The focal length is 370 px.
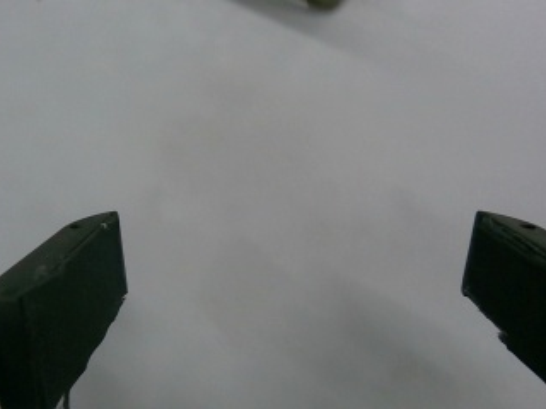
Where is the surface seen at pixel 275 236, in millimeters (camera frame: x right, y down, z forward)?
(1, 12, 137)

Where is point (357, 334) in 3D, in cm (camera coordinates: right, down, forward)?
(2.8, 4.3, 12.4)

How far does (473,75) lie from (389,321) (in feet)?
0.421

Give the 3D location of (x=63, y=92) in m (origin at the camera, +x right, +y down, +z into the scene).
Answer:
(-0.090, -0.048, 0.156)

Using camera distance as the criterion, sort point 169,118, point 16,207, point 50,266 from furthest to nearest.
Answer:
point 169,118 → point 16,207 → point 50,266

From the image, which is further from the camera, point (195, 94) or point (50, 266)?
point (195, 94)

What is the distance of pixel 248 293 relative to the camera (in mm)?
127

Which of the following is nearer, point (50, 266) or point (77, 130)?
point (50, 266)

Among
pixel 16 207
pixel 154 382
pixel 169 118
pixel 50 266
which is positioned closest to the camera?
pixel 50 266

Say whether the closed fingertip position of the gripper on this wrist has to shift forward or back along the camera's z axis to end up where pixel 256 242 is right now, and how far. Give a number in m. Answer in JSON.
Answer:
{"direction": "forward", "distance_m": 0.022}

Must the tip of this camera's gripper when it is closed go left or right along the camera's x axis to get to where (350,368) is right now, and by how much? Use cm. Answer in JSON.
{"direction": "right", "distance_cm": 2.0}

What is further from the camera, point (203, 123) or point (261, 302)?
point (203, 123)

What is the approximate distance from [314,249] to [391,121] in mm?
70

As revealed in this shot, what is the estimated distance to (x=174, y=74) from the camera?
6.52 inches

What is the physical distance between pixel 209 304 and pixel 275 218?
39 millimetres

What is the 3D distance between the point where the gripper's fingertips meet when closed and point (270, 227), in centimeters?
2.6

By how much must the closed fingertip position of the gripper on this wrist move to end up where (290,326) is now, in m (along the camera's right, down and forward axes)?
(0.001, 0.034, 0.011)

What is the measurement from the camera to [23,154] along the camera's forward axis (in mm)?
142

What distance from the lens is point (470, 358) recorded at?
12.4 centimetres

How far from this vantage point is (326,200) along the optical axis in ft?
0.475

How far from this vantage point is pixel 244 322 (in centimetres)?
12.3

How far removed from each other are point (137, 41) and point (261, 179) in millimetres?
93

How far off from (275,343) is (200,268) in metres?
0.036

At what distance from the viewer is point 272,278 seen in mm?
130

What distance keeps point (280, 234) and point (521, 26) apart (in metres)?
0.179

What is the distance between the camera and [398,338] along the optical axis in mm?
125

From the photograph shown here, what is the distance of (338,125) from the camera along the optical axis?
0.528 feet
